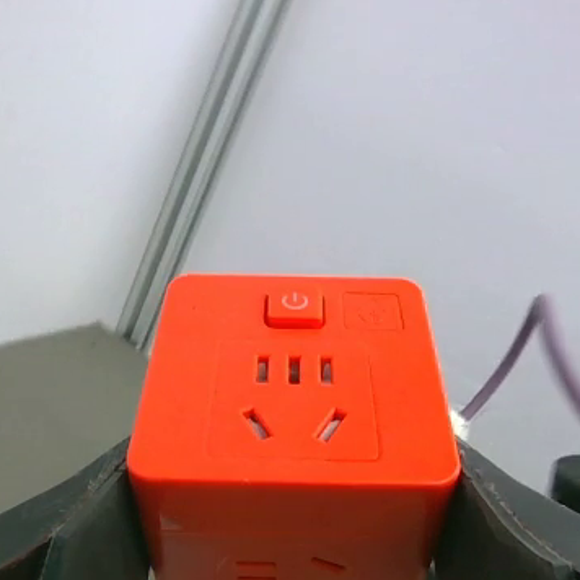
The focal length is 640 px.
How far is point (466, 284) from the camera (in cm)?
53.7
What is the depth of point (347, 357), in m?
0.122
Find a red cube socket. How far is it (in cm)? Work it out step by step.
Pixel: (295, 458)
Opposite edges: (129, 450), (458, 455)
Span in the image = √((458 - 129)² + (455 - 450)²) = 329 px
Physical span ≈ 5.7 cm
Depth = focal length · physical span / span in the image = 640 · 5.7 / 329 = 11.1 cm
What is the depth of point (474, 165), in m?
0.515
